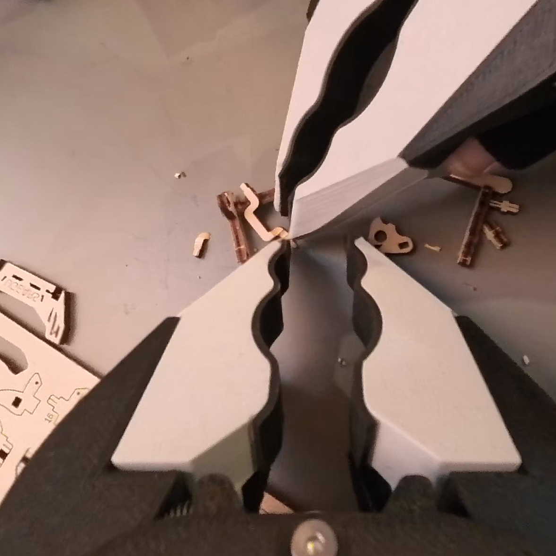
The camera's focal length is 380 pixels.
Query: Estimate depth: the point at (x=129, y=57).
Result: 20.0 cm.
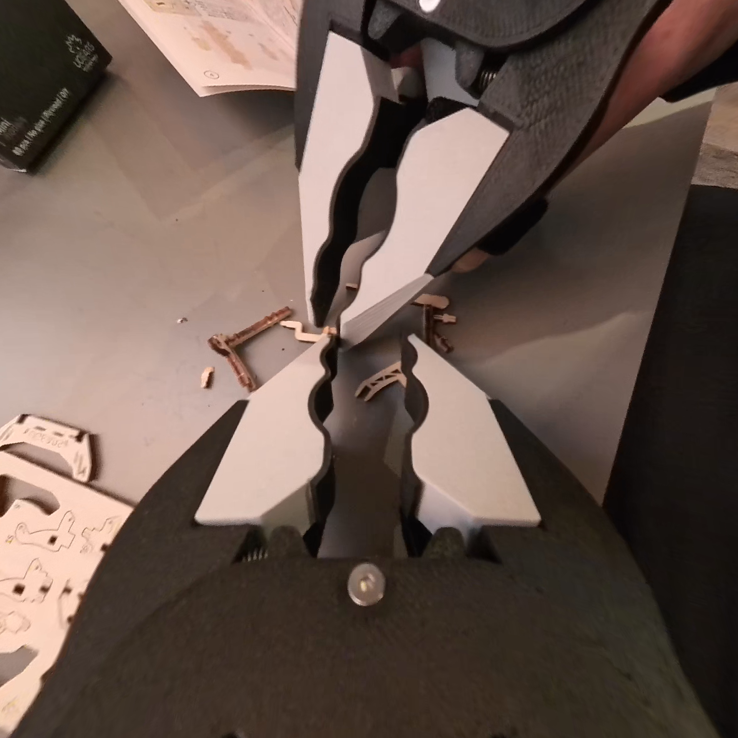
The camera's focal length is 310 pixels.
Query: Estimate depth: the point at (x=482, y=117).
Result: 7.7 cm.
